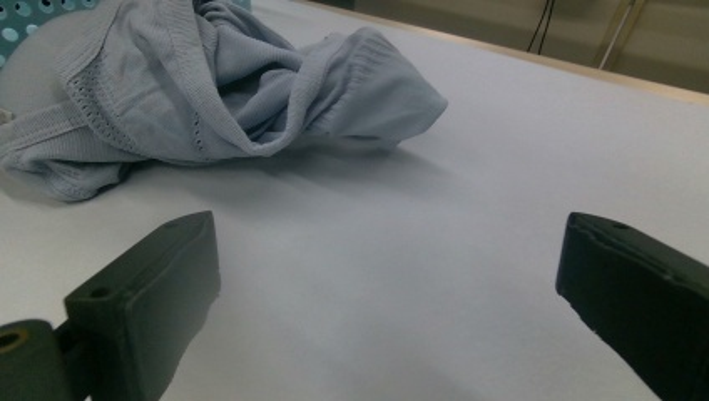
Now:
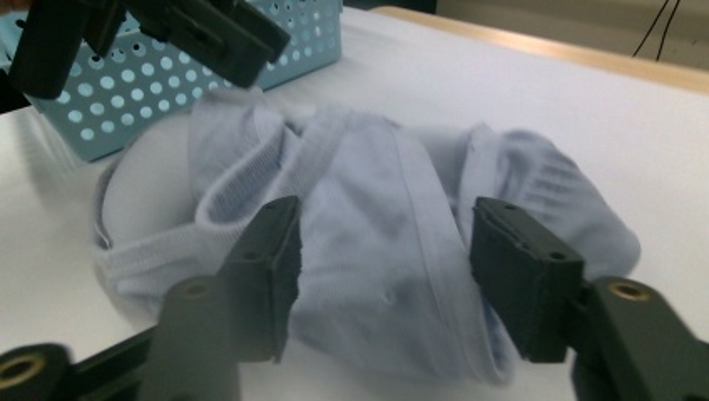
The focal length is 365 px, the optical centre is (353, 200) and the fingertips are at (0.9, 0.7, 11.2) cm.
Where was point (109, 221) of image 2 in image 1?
[8, 97]
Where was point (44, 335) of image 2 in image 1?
out of view
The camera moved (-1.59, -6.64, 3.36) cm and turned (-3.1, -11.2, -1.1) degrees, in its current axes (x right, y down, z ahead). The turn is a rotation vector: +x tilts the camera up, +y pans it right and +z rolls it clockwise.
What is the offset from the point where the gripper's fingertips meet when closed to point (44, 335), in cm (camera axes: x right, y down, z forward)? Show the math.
In image 1: out of view, so can't triangulate
Estimated depth ≈ 17.9 cm
Right of the camera ≈ -15.4 cm
Down from the camera ≈ 6.7 cm
From the fingertips = (right, down, depth) − fingertips = (-15.4, 6.7, 17.9) − (0.9, 0.7, 11.2) = (-16.3, 6.0, 6.7) cm
If I closed now, would that point be between the fingertips? no
